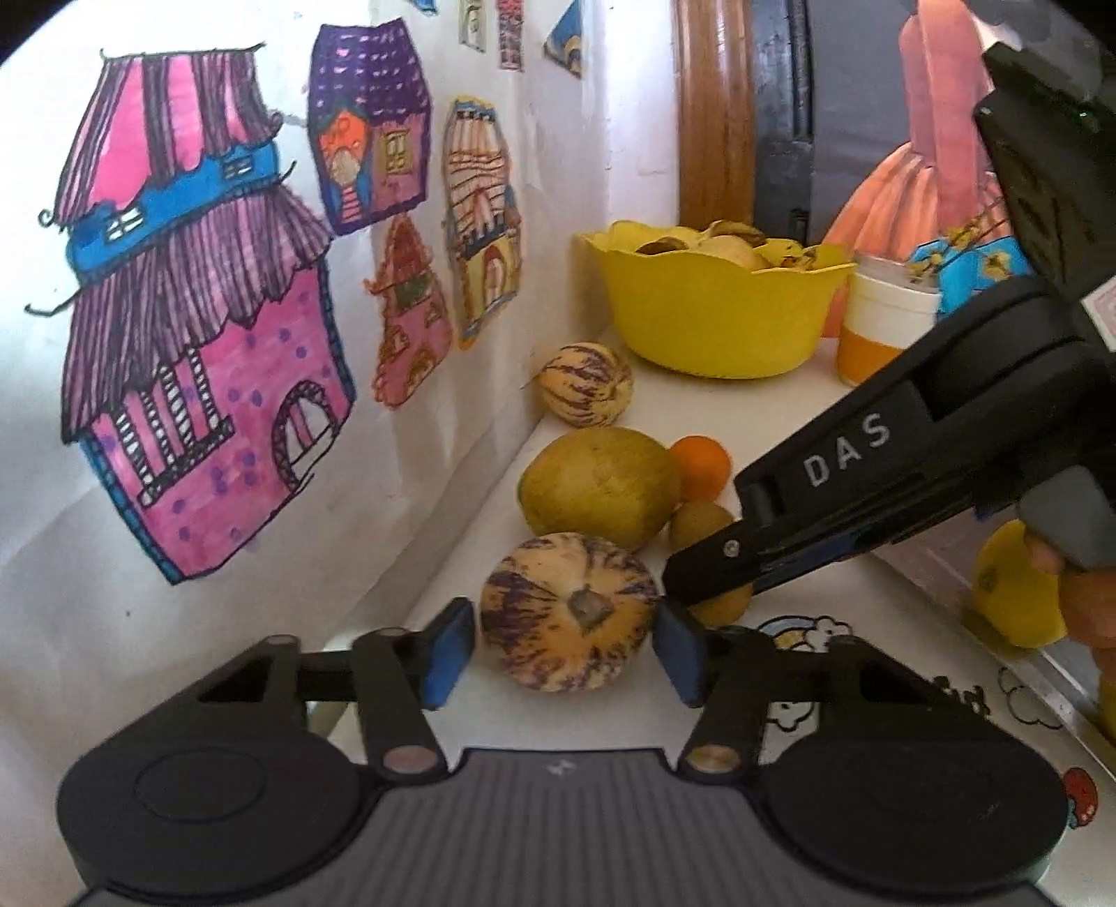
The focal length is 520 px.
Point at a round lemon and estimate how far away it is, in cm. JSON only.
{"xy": [997, 593], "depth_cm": 14.0}
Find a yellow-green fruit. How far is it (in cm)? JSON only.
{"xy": [610, 483], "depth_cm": 18.6}
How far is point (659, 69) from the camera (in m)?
0.375
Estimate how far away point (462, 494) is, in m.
0.218
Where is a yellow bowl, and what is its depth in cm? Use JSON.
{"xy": [688, 310], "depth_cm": 31.7}
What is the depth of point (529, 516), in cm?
19.7
